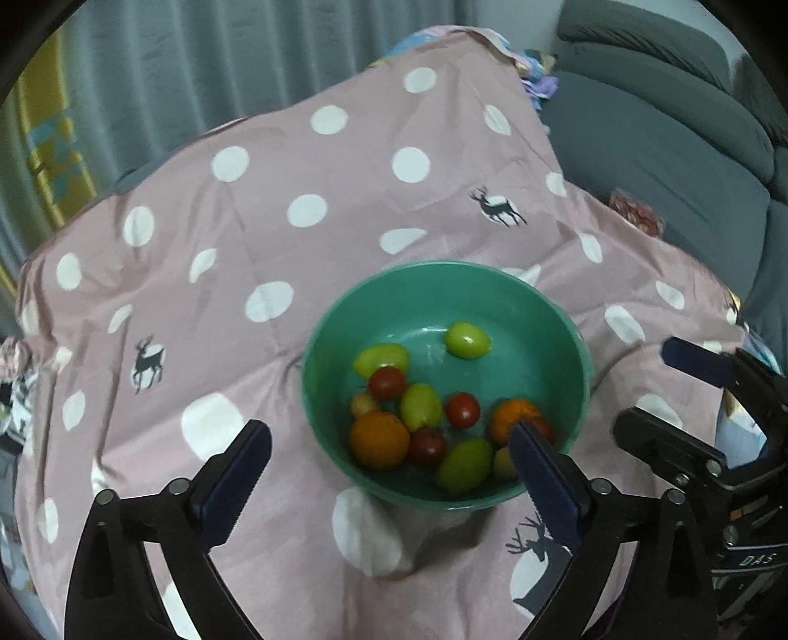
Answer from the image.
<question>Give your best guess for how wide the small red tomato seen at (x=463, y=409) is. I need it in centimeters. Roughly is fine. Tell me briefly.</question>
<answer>3 centimetres, roughly.</answer>
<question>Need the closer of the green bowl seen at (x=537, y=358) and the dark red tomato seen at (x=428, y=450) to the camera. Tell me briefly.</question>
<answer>The dark red tomato is the nearer one.</answer>
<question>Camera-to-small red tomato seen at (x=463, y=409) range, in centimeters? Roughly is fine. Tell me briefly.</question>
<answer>23 centimetres, roughly.</answer>
